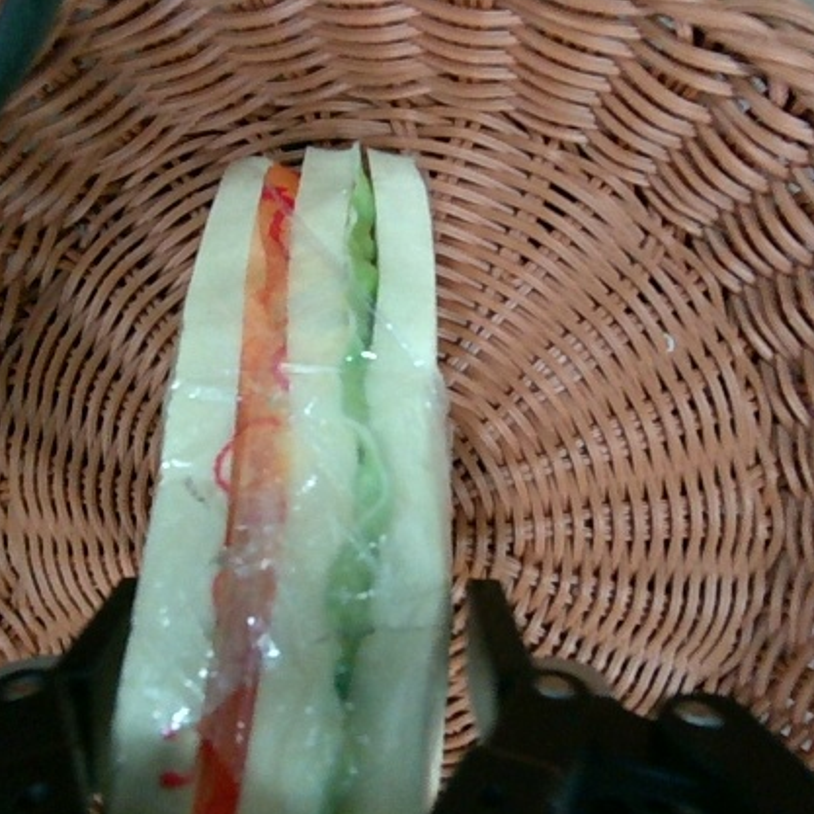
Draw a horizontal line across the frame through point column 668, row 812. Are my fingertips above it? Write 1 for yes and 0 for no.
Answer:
1
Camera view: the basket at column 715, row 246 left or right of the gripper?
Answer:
right
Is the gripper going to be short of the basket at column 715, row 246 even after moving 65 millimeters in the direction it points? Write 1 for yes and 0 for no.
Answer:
0
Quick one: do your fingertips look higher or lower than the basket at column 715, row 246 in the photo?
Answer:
lower
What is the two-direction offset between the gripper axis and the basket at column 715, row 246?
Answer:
94 millimeters to the right, 77 millimeters up
